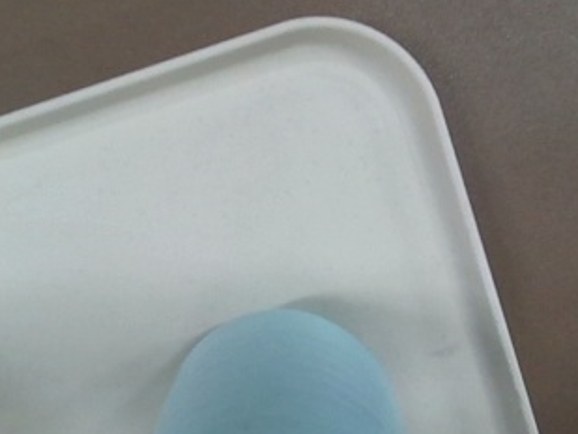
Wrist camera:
pixel (66, 281) camera range: 21.2 cm.
measured depth of pixel (10, 302): 21.2 cm.
pixel (251, 303) depth from viewpoint: 21.1 cm.
distance from camera to pixel (279, 322): 20.7 cm.
measured depth of pixel (511, 384): 20.9 cm.
distance from camera to pixel (292, 212): 20.9 cm.
pixel (558, 184) camera range: 20.9 cm.
